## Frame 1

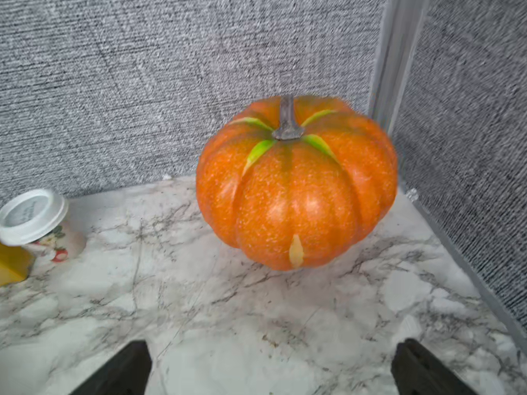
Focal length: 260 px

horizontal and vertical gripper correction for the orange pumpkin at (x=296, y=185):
right 1.8 centimetres, up 0.7 centimetres
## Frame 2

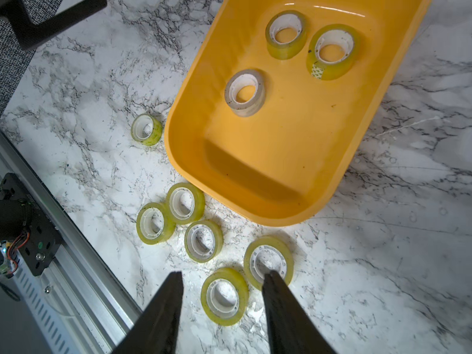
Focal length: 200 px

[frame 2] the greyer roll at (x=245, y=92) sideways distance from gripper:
right 2.5 centimetres
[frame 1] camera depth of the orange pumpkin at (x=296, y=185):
22.3 centimetres
